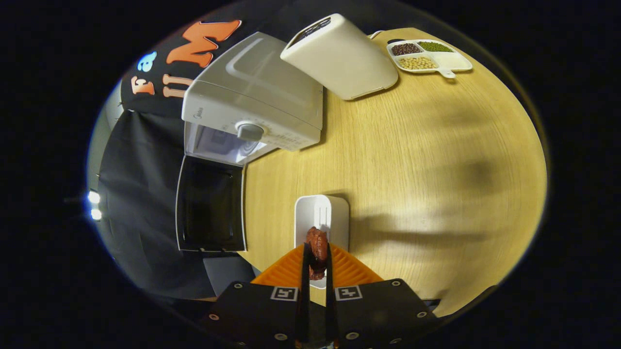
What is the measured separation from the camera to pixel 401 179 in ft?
0.61

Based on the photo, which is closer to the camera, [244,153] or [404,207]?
[404,207]

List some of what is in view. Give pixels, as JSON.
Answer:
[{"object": "food", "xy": [318, 252]}]

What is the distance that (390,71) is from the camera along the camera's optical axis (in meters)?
0.16

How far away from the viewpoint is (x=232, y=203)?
48.5 centimetres

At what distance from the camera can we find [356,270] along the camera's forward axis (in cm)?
9.0

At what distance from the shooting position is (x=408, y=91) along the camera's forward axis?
0.576ft

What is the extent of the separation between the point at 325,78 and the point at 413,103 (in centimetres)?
13.7

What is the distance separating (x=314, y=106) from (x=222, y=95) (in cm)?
16.5

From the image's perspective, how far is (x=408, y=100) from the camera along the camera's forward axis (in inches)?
6.99

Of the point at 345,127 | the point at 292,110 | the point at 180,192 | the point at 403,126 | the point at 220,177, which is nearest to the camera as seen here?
the point at 403,126

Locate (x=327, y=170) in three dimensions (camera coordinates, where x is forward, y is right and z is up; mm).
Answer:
(278, 22, 21)

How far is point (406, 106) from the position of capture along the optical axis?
0.594ft

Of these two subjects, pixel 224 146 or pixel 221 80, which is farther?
pixel 224 146

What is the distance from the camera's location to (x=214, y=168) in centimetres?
46.9

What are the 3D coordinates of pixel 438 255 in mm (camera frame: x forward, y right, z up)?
(132, 156, -109)

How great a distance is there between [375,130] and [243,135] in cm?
19.8

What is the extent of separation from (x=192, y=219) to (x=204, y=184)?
13.9 cm
